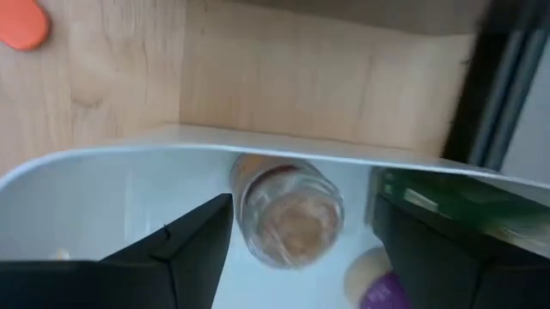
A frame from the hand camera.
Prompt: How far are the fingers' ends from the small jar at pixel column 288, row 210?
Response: 1.4cm

